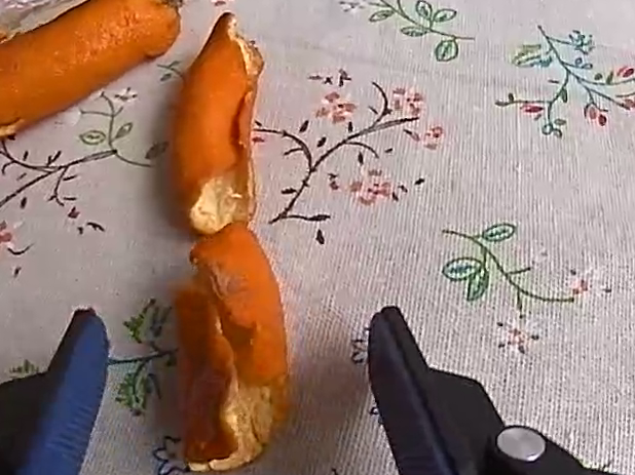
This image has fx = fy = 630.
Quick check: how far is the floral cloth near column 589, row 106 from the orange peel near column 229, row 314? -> 11.4cm
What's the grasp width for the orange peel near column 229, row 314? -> 2.2cm
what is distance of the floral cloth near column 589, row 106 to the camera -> 15.5cm
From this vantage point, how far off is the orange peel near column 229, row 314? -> 12.2cm
